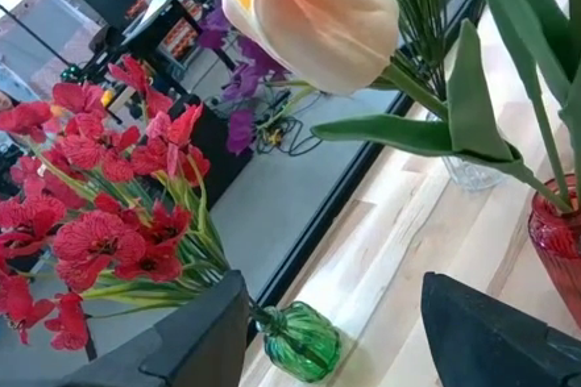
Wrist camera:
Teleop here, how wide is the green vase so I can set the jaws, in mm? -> 74 millimeters
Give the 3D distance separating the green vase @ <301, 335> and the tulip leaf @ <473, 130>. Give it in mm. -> 300 millimeters
